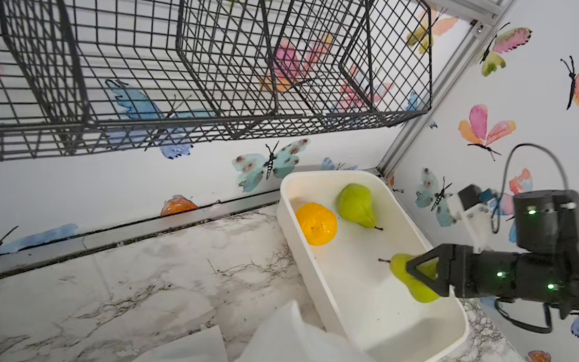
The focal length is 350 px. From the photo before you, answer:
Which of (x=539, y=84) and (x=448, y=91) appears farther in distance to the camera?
(x=448, y=91)

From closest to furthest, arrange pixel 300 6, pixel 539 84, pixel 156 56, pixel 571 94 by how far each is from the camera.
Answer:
pixel 156 56 → pixel 300 6 → pixel 571 94 → pixel 539 84

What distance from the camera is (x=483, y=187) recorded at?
2.307 ft

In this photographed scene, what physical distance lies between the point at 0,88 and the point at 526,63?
2.466 feet

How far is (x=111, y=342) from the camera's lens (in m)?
0.417

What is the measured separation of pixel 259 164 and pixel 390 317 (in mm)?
336

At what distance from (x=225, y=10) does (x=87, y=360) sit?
14.64 inches

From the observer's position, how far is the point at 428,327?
568 millimetres

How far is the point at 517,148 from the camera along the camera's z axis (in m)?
0.638

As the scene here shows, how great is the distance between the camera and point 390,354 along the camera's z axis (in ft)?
1.702

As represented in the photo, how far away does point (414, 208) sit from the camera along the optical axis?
857 mm

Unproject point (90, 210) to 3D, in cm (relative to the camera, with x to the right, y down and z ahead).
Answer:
(-24.3, 3.8, 48.9)

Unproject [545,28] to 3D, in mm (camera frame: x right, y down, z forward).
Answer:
(467, -263, 580)

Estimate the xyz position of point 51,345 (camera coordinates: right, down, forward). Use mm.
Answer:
(-242, 162, 399)

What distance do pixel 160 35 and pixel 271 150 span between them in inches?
10.53

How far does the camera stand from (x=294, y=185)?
61.0cm

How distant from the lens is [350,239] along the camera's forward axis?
2.138 ft

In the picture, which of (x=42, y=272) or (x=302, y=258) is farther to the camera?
(x=302, y=258)

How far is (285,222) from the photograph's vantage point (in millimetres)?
572

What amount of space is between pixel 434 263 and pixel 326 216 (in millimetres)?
207

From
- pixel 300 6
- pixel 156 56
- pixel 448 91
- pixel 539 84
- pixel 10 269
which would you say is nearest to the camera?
pixel 156 56

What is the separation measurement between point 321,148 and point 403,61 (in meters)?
0.212

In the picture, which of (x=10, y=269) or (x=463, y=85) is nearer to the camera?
(x=10, y=269)
